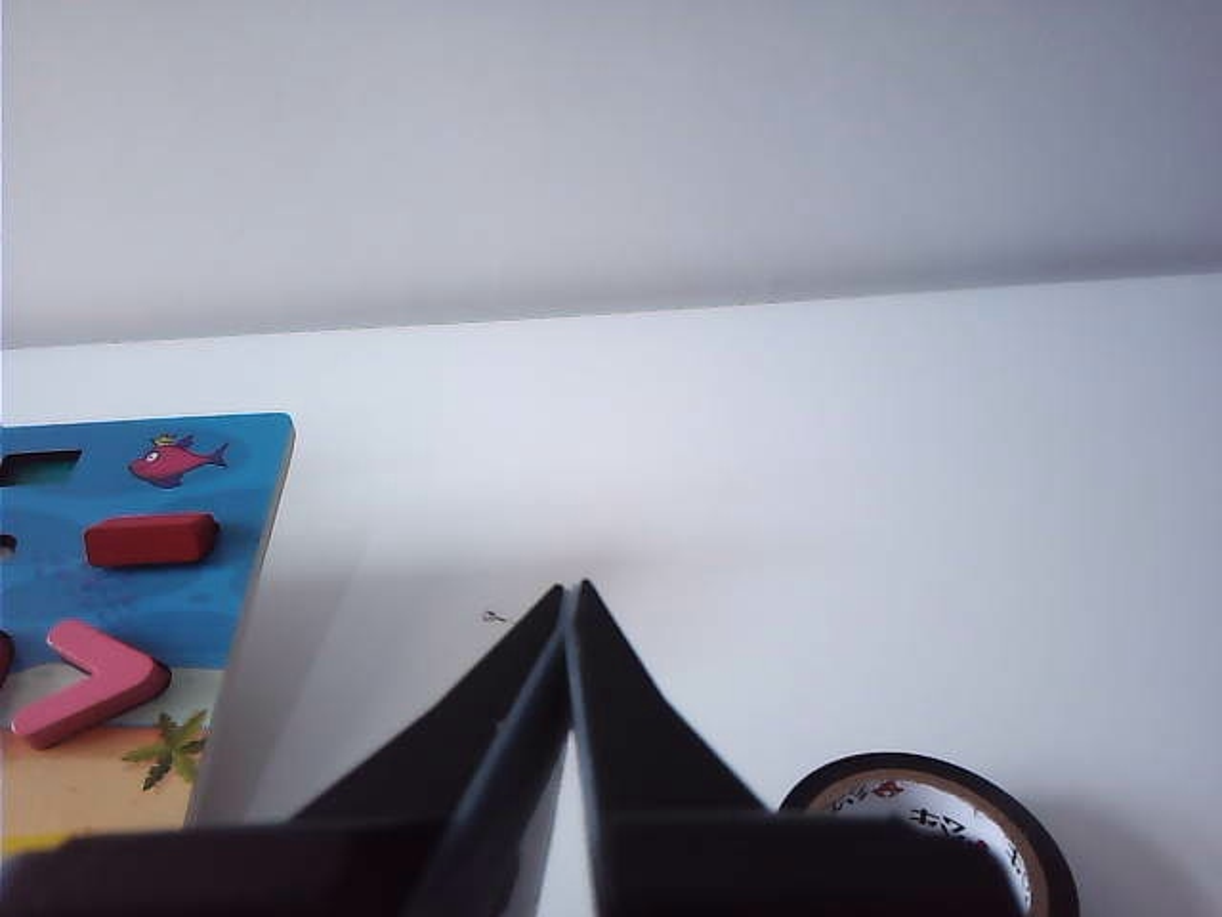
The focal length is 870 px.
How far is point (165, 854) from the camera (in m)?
0.046
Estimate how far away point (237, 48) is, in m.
0.489
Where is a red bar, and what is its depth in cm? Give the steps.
Location: (151, 541)
Endpoints: (150, 514), (153, 566)
Size in pixels = √((153 - 150)² + (566 - 514)²) = 52 px
Real size ≈ 1.5 cm
Distance = focal length · real size / size in pixels = 870 · 1.5 / 52 = 25.1 cm
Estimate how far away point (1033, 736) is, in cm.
24.9
